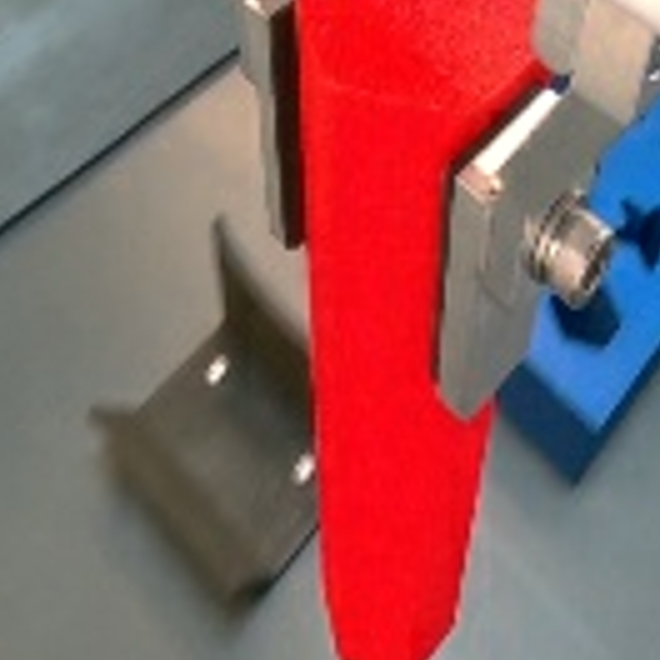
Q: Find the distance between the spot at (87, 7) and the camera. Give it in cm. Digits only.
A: 58.0
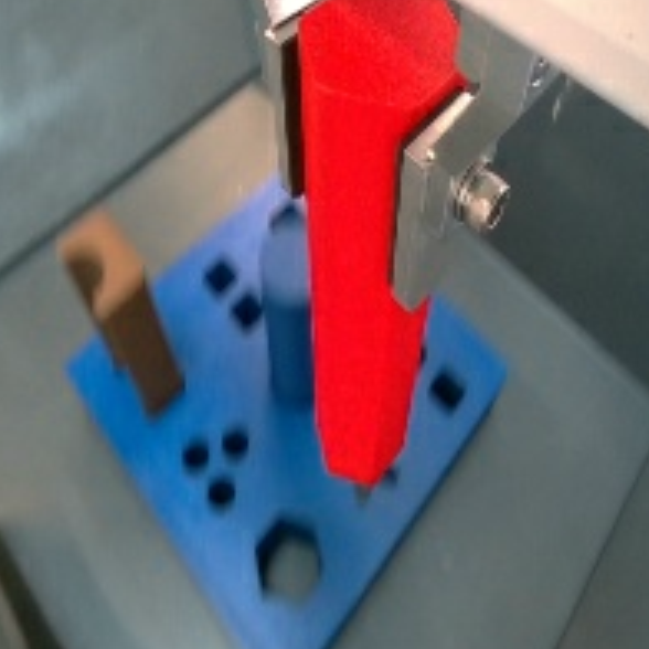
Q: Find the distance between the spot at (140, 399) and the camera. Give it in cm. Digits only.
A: 34.1
